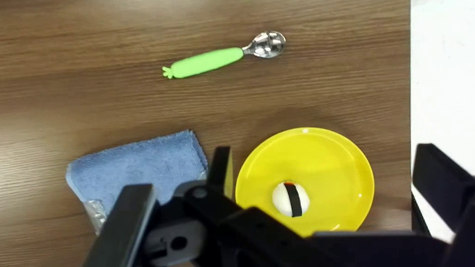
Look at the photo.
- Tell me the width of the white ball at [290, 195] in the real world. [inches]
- 1.9 inches.
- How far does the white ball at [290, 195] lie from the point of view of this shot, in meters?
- 0.454 meters.
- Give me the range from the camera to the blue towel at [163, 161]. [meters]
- 0.423 meters.
